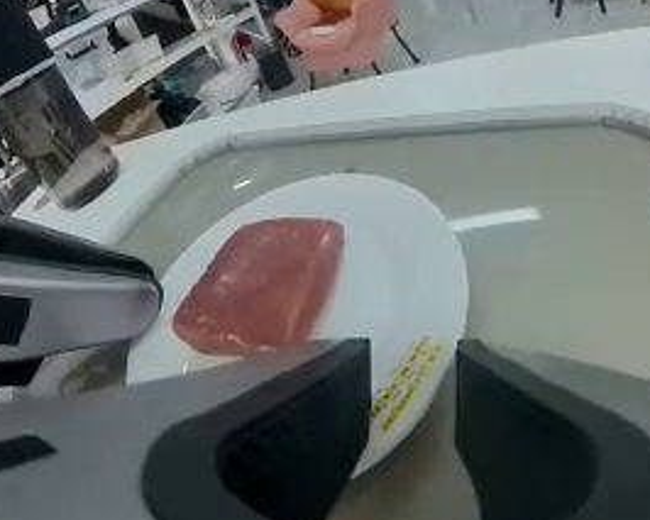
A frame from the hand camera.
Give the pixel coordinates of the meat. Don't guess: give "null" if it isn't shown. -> (262, 286)
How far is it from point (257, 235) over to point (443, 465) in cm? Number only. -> 11.1
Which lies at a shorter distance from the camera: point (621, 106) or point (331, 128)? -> point (621, 106)
